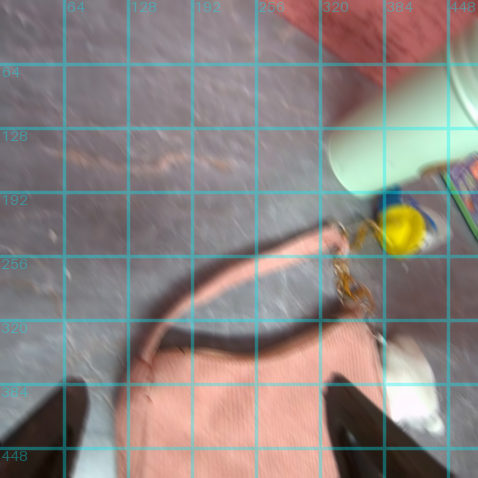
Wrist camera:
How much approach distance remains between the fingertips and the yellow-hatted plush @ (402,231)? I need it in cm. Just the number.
22.7

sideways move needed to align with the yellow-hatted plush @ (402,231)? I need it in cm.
right 23.8

